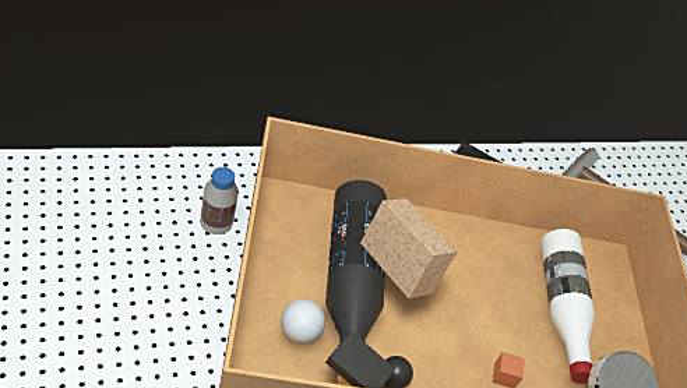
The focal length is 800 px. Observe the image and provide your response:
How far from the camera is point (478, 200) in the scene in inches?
47.48

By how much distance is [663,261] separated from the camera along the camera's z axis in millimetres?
1142

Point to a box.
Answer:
[359, 363]

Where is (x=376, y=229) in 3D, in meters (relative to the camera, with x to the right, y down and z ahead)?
(0.042, 0.046, 1.026)

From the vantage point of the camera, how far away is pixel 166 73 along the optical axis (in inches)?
105.53

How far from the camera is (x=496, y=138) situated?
2825 mm

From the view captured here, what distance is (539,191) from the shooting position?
46.65 inches

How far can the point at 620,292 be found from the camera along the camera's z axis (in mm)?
1195

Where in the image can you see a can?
(623,385)

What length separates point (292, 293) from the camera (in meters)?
1.066

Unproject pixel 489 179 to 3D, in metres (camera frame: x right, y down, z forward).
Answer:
(0.215, -0.022, 1.171)

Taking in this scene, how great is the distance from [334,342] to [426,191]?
11.51 inches

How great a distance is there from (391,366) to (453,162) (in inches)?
13.52

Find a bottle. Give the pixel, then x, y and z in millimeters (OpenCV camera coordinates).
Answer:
[570,297], at (313, 143, 1091)

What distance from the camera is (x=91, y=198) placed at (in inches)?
43.42

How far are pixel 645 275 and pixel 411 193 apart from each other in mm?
372
